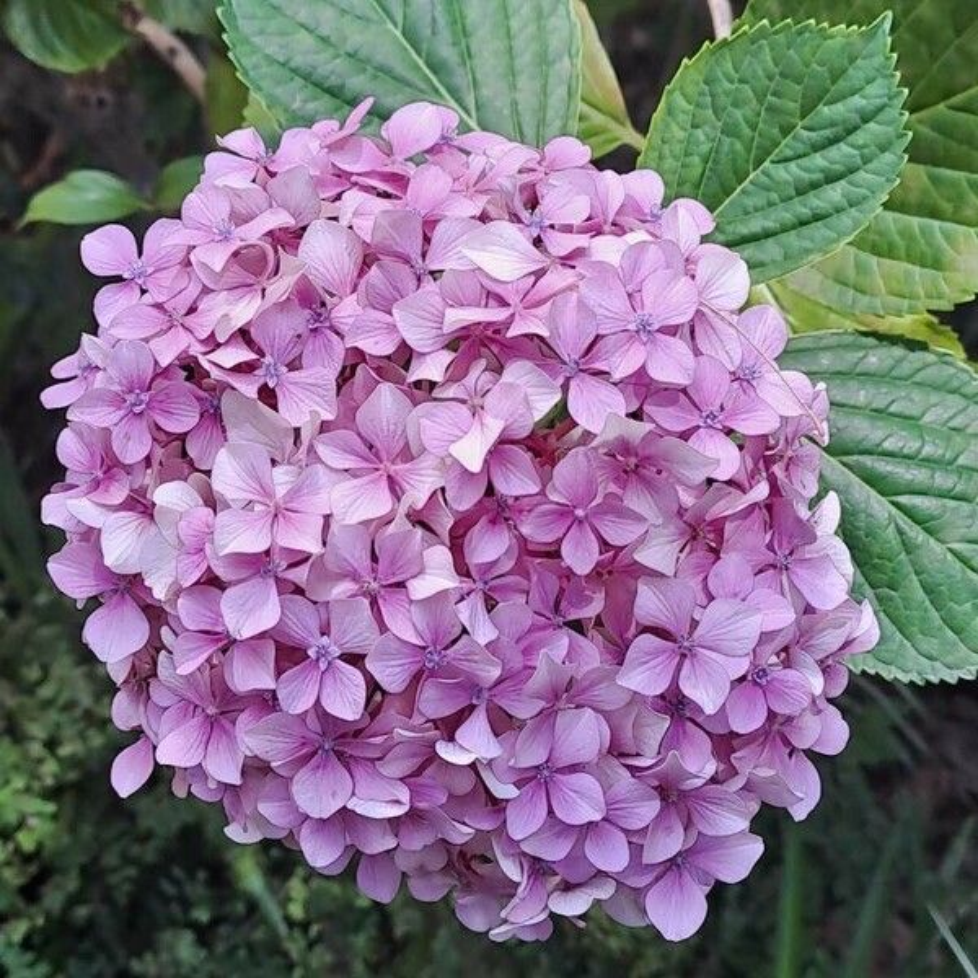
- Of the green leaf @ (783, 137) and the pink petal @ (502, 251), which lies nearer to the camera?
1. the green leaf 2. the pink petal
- 2
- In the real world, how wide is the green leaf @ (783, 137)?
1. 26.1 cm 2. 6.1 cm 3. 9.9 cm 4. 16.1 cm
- 2
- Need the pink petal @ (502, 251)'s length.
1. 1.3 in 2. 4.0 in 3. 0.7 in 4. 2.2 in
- 3
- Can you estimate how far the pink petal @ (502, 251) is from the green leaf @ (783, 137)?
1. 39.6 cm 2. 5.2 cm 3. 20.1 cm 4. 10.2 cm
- 4
